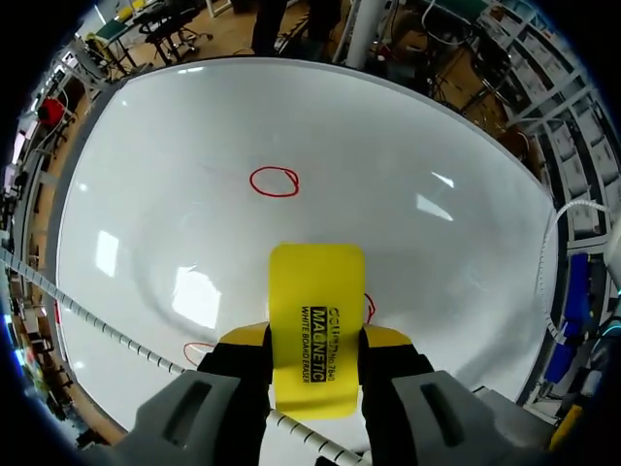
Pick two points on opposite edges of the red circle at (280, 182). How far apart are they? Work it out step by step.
True span ≈ 3.8 cm
Endpoints: (249, 182), (298, 182)
Apparent span = 298 − 249 = 49 px
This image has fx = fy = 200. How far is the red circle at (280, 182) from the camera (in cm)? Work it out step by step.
Distance = focal length × true span ÷ apparent span = 200 × 3.8 ÷ 49 = 15.5 cm
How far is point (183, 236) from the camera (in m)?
0.141
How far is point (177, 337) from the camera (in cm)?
13.1
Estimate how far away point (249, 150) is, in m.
0.152
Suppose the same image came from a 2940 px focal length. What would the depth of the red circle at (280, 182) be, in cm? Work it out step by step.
Distance = focal length × true span ÷ apparent span = 2940 × 3.8 ÷ 49 = 228.0 cm
